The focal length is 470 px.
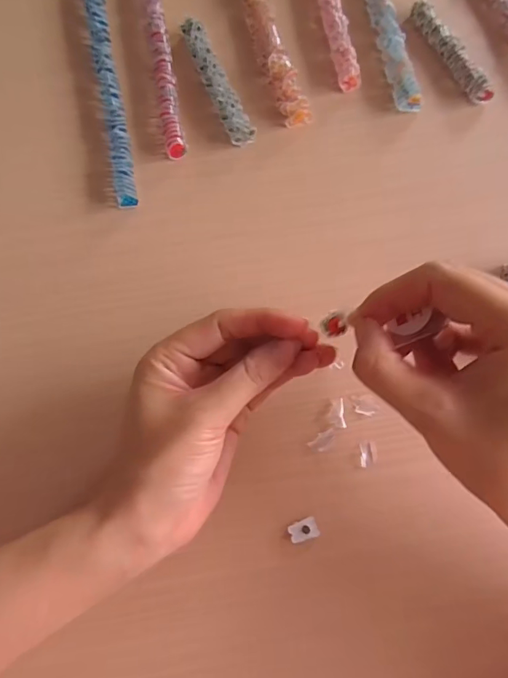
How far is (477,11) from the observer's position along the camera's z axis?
1.214 ft

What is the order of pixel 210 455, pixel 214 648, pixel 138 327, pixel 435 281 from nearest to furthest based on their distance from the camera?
pixel 435 281, pixel 210 455, pixel 214 648, pixel 138 327

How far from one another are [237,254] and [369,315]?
14.9 cm

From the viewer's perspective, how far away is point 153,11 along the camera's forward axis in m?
0.34

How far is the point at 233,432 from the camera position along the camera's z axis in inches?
9.84

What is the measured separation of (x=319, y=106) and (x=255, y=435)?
238mm

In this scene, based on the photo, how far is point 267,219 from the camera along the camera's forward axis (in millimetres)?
337

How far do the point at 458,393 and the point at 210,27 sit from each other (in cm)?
32.9

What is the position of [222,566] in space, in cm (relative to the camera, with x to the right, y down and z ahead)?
(-1.7, 12.0, 25.0)

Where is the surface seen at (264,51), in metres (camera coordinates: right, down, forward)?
(0.007, -0.209, 0.345)

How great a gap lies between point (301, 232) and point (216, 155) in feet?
0.26

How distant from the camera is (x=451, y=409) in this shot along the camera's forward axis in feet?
0.62

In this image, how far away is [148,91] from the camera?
344 millimetres

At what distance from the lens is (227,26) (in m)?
0.36

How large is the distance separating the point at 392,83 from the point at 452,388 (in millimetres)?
259

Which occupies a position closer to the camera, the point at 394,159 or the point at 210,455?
the point at 210,455

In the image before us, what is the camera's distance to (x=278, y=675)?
0.24 meters

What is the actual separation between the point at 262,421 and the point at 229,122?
202 millimetres

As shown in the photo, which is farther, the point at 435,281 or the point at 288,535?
the point at 288,535

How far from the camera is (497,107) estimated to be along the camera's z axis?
34.5 centimetres

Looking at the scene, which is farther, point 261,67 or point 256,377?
point 261,67

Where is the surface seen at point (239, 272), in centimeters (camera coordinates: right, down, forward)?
(-1.0, -4.8, 34.1)

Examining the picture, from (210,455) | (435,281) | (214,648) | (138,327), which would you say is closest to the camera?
(435,281)
